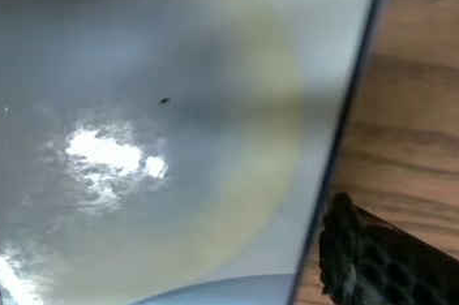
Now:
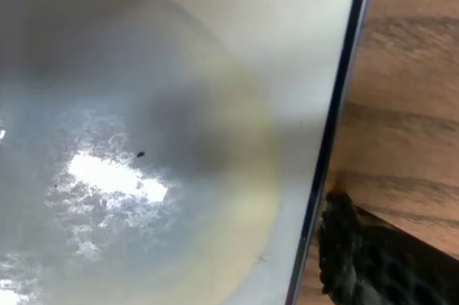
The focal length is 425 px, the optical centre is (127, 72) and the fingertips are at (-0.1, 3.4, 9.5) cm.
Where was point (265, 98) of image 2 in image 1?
[291, 44]
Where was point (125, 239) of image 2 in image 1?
[145, 187]
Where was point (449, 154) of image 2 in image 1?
out of view
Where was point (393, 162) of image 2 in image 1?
[413, 115]
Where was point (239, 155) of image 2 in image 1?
[262, 106]
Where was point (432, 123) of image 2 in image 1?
[455, 75]
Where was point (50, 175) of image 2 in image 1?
[72, 121]
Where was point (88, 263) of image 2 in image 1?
[107, 213]
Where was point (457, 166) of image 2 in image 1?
out of view
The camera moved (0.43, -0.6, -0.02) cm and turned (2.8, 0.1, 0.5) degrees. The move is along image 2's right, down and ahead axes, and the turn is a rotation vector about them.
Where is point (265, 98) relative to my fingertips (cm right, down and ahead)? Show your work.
In image 1: (291, 44)
Lens distortion: small
Without the rotation = (291, 44) rotated by (-2.8, -0.1, -0.5) degrees = (290, 63)
Parallax in y = 63 - 98 = -35 px
Pixels from centre = 63 - 72 = -9 px
Depth = (focal length · move down - pixels from centre · move ahead) / parallax = (425 · (-0.6) - (-9) · (-0.02)) / (-35) = (-255 - 0.18) / (-35) = -255.18 / (-35) = 7.3 cm
Right of the camera = (x - centre x) · depth / focal length = (265 - 127) · 7.3 / 425 = 2.4 cm
Down from the camera = (y - centre y) · depth / focal length = (98 - 72) · 7.3 / 425 = 0.4 cm
From the fingertips = (right, down, depth) - fingertips = (2.4, 0.4, 7.3) - (-0.1, 3.4, 9.5) = (2.5, -3.0, -2.2) cm
Between the fingers? no
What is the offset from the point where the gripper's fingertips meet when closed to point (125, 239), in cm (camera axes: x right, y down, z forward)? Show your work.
In image 1: (145, 187)
Lens distortion: small
Without the rotation = (145, 187) rotated by (-2.8, -0.1, -0.5) degrees = (146, 209)
Parallax in y = 209 - 239 = -30 px
Pixels from centre = 209 - 72 = 137 px
Depth = (focal length · move down - pixels from centre · move ahead) / parallax = (425 · (-0.6) - 137 · (-0.02)) / (-30) = (-255 - (-2.74)) / (-30) = -252.26 / (-30) = 8.4 cm
Right of the camera = (x - centre x) · depth / focal length = (125 - 127) · 8.4 / 425 = 0.0 cm
Down from the camera = (y - centre y) · depth / focal length = (239 - 72) · 8.4 / 425 = 3.3 cm
From the fingertips = (right, down, depth) - fingertips = (0.0, 3.3, 8.4) - (-0.1, 3.4, 9.5) = (0.1, -0.1, -1.1) cm
Between the fingers? yes
